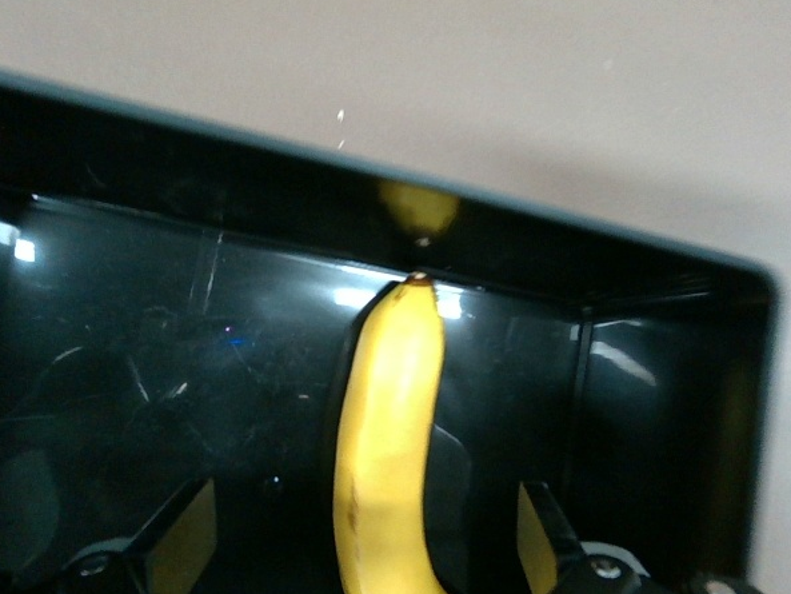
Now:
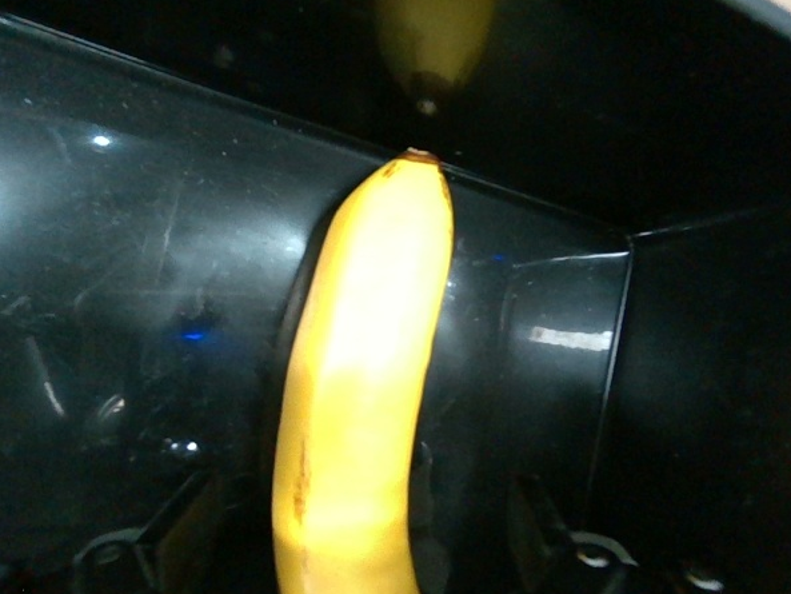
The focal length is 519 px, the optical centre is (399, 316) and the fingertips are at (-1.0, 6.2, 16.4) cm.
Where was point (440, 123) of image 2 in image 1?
[434, 250]
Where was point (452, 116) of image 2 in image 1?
[441, 247]
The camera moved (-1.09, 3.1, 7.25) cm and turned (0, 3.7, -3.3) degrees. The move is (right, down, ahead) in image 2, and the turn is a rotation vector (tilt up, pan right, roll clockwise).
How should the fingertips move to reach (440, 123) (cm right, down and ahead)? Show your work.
Same point in image 1: (434, 250)
Lens distortion: small
Corrected for the turn = (434, 250) rotated by (0, -3.7, 3.3) degrees = (404, 251)
Shift in y = 251 - 123 = 128 px
Pixels from centre = 251 - 316 = -65 px
Depth = (focal length × move down - pixels from centre × move ahead) / shift = (519 × 3.1 - (-65) × 7.25) / 128 = (1608.9 - (-471.25)) / 128 = 2080.15 / 128 = 16.3 cm
Right of the camera = (x - centre x) × depth / focal length = (440 - 399) × 16.3 / 519 = 1.3 cm
Down from the camera = (y - centre y) × depth / focal length = (123 - 316) × 16.3 / 519 = -6.1 cm
From the fingertips = (right, down, depth) - fingertips = (1.3, -6.1, 16.3) - (-1.0, 6.2, 16.4) = (2.3, -12.3, -0.1) cm
Would closing now pinch that exact spot? no
